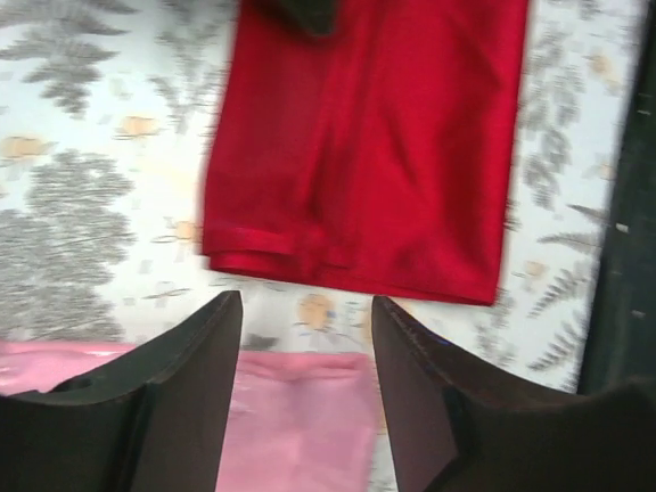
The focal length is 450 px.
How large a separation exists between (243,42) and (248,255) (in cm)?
11.5

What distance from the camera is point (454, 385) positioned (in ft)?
0.245

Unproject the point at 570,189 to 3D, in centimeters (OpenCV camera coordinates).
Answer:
(14.0, -3.3, 26.4)

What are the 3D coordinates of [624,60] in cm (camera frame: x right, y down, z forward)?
(17.7, -11.1, 27.3)

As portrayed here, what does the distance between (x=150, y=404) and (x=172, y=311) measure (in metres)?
0.172

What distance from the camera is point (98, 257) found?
0.223 meters

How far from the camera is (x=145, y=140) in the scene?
22.9 centimetres

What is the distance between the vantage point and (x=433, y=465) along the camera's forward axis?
0.243 ft

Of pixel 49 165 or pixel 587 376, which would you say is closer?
pixel 49 165

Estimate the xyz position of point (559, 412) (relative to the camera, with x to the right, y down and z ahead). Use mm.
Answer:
(22, 15, 42)

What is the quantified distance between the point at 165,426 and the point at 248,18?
22.4 centimetres

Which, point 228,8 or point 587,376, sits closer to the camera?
point 228,8

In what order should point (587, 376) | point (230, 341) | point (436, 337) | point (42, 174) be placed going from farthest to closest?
point (587, 376) > point (42, 174) > point (230, 341) > point (436, 337)

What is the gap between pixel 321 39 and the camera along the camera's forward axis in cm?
23.9

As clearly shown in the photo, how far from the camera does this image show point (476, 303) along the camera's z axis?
9.52 inches

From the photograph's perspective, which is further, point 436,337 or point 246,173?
point 246,173

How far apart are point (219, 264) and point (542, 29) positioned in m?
0.230

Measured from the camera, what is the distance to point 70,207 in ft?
0.730

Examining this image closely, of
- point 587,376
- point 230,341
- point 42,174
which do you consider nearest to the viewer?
point 230,341

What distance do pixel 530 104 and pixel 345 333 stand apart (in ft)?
0.555

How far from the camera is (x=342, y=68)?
23.9 cm

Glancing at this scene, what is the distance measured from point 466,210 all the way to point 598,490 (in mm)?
212

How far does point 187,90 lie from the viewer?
0.234 metres
